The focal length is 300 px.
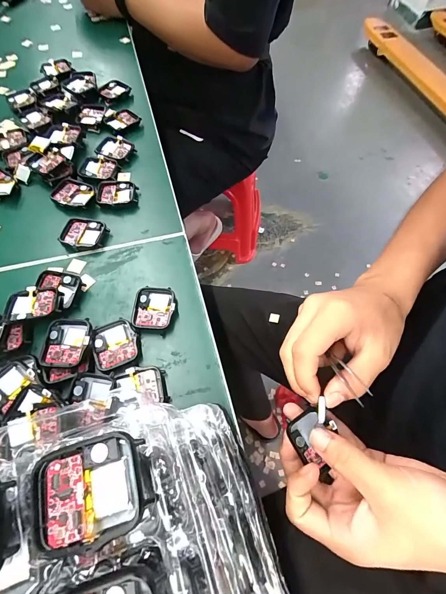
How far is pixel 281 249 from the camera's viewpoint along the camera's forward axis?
1234 millimetres

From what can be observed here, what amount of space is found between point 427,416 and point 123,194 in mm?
398

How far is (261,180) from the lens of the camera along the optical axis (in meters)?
1.45

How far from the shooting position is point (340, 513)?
0.22 metres

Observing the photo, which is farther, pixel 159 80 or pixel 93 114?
pixel 159 80

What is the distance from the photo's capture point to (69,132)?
1.288ft

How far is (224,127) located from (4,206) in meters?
0.46

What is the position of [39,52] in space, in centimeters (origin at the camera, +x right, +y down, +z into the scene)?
(-30.8, -41.3, 50.9)

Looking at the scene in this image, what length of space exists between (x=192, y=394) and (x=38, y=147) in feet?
1.12

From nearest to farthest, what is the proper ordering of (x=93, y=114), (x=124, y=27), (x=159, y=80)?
(x=93, y=114), (x=124, y=27), (x=159, y=80)

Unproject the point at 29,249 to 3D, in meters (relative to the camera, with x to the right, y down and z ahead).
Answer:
(-0.209, -0.051, 0.333)

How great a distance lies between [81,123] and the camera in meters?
0.41

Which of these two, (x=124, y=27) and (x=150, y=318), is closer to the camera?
(x=150, y=318)

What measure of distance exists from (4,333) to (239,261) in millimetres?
978

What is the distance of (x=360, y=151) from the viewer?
4.999 ft

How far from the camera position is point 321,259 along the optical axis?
1220 millimetres

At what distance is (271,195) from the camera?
146.8cm

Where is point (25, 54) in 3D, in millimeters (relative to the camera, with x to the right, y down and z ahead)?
(-327, -403, 502)

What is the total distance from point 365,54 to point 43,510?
2.77 meters

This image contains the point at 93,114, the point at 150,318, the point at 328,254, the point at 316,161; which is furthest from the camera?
the point at 316,161

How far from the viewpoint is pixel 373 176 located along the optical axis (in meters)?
1.55

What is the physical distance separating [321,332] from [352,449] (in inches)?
3.46

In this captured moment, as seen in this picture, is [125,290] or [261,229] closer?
[125,290]
